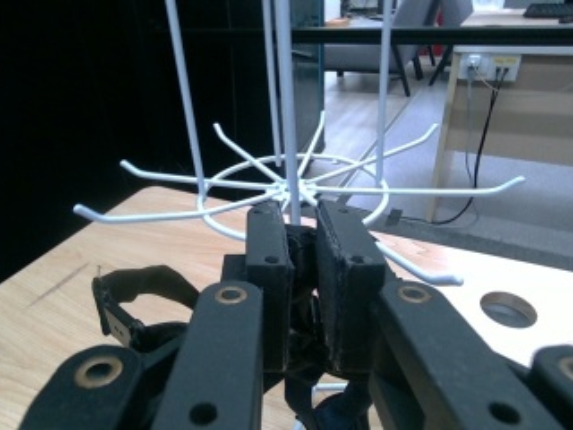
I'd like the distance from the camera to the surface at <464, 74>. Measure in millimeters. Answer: about 1263 mm
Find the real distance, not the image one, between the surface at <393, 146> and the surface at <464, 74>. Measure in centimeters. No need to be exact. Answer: about 97 cm
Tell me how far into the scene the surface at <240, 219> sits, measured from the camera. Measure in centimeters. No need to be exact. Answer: about 55 cm
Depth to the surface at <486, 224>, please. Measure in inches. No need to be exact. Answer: about 62 in
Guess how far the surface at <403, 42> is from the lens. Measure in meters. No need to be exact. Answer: about 0.95 m
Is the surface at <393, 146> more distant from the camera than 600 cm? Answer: no
